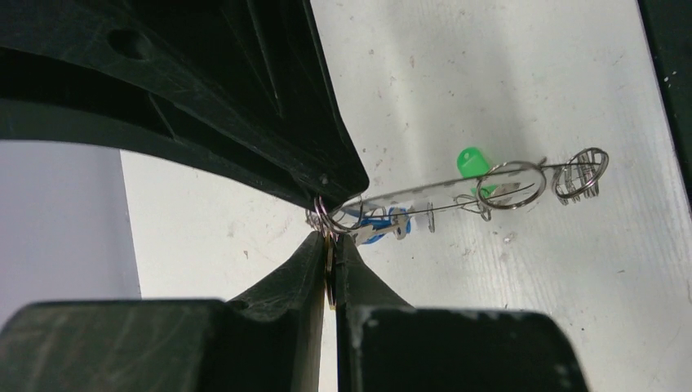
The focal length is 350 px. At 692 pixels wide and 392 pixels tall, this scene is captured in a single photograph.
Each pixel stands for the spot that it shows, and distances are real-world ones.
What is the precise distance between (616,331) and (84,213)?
71.8cm

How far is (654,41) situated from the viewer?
0.747 ft

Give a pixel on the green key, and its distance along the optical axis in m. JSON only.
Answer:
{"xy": [471, 159], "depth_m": 0.288}

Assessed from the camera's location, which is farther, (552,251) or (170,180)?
(170,180)

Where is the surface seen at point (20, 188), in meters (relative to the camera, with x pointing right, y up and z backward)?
(-0.483, 0.018, -0.521)

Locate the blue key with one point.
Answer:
(375, 225)

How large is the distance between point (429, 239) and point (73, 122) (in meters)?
0.272

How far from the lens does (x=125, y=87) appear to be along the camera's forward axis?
0.105m

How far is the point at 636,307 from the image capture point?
23.9cm

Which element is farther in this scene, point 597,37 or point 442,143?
point 442,143

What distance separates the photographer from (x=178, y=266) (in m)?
0.534

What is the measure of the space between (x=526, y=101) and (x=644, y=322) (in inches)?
6.87

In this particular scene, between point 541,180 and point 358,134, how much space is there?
168mm

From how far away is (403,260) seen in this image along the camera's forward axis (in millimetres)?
332

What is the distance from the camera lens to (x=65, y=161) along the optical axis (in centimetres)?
57.5

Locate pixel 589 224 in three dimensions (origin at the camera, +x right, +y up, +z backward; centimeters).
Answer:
(17.7, -1.7, -25.2)

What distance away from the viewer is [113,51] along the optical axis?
8.3 centimetres

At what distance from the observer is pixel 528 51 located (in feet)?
0.876

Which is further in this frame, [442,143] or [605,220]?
[442,143]
